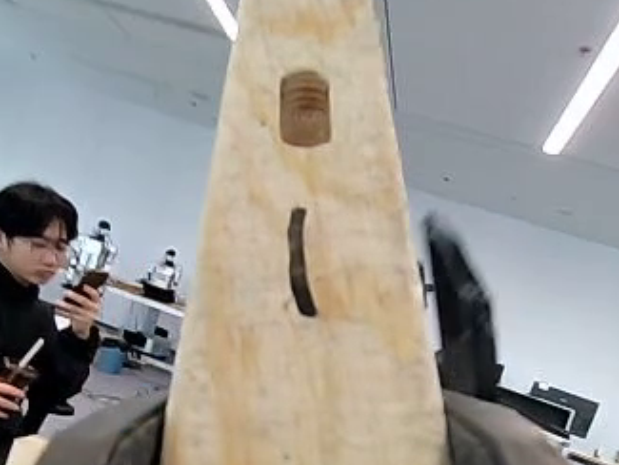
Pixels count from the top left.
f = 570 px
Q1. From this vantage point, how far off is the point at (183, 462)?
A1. 7.5 centimeters

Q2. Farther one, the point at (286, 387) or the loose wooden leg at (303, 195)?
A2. the loose wooden leg at (303, 195)

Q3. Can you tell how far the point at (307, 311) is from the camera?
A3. 9.1 centimeters

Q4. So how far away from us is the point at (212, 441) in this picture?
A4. 7.7 centimeters

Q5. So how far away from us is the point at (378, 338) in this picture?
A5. 8.8 centimeters

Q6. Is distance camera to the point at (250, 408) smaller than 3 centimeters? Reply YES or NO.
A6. NO

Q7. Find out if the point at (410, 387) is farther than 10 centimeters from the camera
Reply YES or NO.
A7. NO

